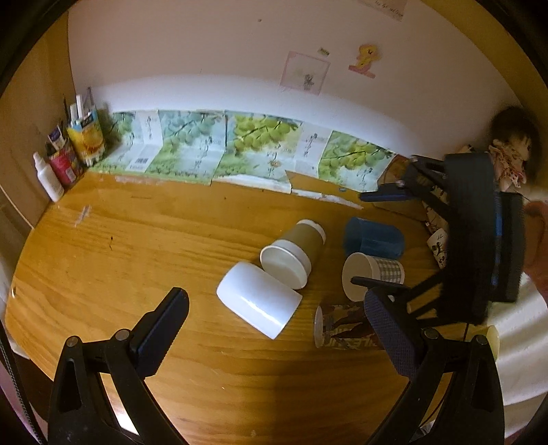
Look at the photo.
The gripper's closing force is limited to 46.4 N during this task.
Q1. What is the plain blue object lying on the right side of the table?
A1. It is a cup lying on its side.

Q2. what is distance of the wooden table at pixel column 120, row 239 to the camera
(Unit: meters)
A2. 0.282 meters

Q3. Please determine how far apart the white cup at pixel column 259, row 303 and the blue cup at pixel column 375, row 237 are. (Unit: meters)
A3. 0.202 meters

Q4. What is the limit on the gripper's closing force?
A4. 46.4 N

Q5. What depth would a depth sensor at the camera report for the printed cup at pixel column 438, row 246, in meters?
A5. 0.348 meters

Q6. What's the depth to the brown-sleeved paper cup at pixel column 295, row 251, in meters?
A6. 0.256 meters

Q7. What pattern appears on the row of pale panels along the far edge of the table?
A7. The panels bear a green leaf or foliage pattern.

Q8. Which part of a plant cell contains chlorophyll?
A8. Chlorophyll is contained in the chloroplasts.

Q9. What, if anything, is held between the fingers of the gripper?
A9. The gripper does not appear to be holding anything.

